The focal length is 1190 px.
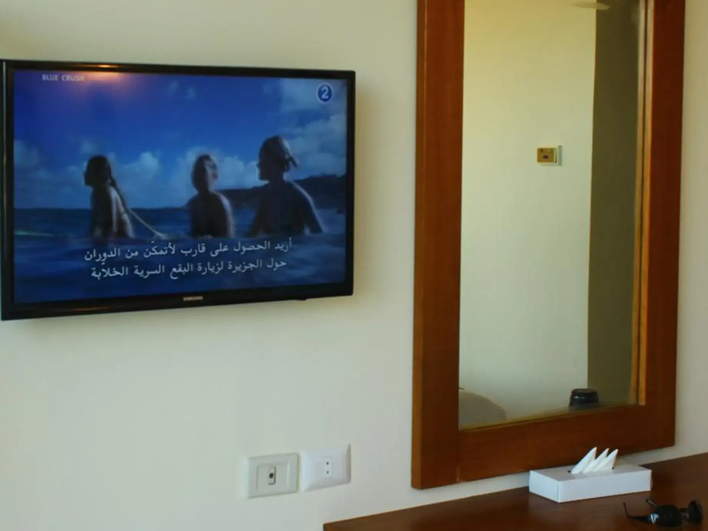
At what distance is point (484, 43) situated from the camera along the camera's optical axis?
259 cm

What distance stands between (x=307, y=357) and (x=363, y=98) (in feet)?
1.78

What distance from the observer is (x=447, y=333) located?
8.51 ft

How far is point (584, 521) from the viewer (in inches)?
99.4

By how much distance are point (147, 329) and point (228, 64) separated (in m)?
0.53

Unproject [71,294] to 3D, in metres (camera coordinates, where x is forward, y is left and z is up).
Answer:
(2.06, 0.49, -0.05)

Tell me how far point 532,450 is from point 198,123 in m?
1.13

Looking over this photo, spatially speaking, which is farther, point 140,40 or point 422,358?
point 422,358

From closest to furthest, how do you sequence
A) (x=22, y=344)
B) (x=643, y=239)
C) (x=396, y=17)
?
1. (x=22, y=344)
2. (x=396, y=17)
3. (x=643, y=239)

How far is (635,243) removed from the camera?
2.94 metres

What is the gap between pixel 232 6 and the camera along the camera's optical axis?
7.42ft

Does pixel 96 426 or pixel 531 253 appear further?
pixel 531 253

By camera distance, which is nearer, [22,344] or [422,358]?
[22,344]

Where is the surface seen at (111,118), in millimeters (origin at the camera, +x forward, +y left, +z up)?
(2065, 424, 256)

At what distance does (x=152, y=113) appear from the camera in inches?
83.0

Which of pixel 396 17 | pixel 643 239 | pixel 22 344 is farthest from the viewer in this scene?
pixel 643 239

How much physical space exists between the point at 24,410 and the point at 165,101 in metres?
0.60

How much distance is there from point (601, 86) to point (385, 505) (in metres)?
1.10

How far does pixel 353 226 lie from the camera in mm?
2371

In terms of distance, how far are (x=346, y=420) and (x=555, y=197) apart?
0.73 metres

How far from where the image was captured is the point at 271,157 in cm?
225

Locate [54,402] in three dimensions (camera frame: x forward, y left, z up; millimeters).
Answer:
(2131, 538, -245)

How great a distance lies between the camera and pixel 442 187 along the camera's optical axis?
2.55 m
